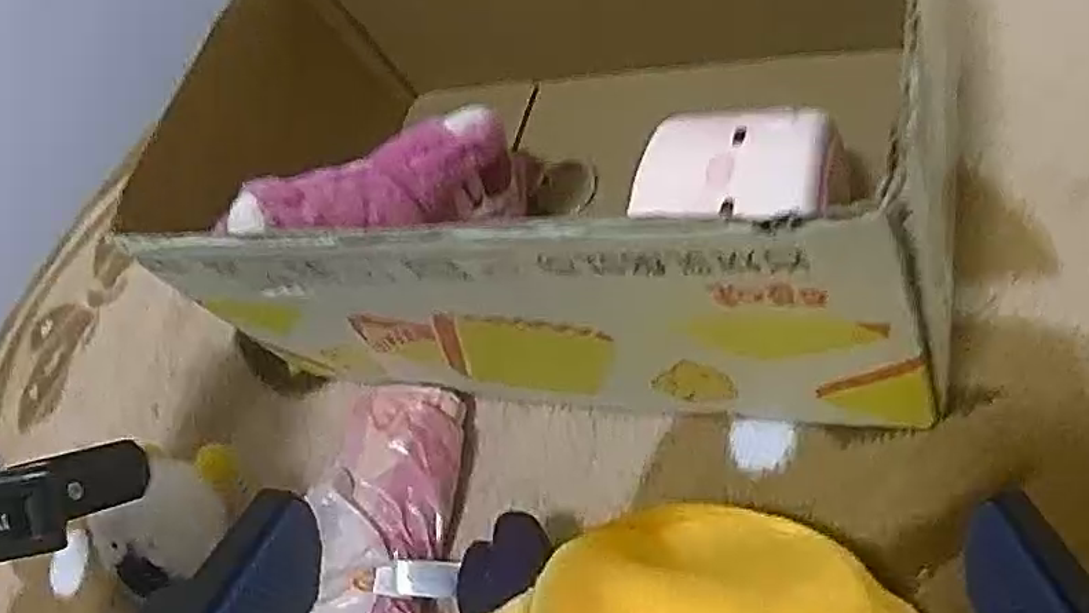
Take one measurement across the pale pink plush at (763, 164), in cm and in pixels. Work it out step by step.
True span ≈ 5.3 cm
Opposite edges: (638, 164), (832, 164)
Apparent span = 832 − 638 = 194 px
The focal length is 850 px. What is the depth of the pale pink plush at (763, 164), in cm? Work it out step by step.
Distance = focal length × true span / apparent span = 850 × 5.3 / 194 = 23.2 cm
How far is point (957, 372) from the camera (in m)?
0.23
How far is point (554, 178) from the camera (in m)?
0.32
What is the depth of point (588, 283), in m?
0.18
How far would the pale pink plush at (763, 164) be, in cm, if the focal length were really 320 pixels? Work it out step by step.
Distance = focal length × true span / apparent span = 320 × 5.3 / 194 = 8.7 cm
